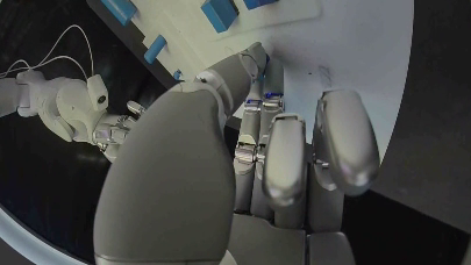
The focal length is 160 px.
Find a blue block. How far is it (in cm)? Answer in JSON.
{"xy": [219, 7], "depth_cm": 9.9}
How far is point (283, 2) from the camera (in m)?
0.082
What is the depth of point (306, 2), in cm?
7.3
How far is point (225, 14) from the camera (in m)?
0.102
